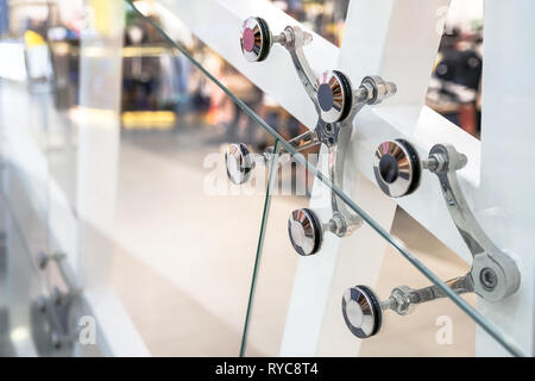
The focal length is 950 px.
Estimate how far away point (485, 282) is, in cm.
98.4
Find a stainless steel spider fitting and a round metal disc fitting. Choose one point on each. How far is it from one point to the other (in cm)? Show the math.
Stainless steel spider fitting: at (326, 130), depth: about 108.1 cm
Round metal disc fitting: at (396, 168), depth: about 96.9 cm
Offset in the image plane: about 8.0 cm
Depth offset = 108.1 - 96.9 = 11.2 cm
Straight-line distance = sqrt(offset in the image plane^2 + depth offset^2) = sqrt(8.0^2 + 11.2^2) = 13.8 cm
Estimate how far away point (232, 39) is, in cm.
123.1
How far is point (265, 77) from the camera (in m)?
1.198
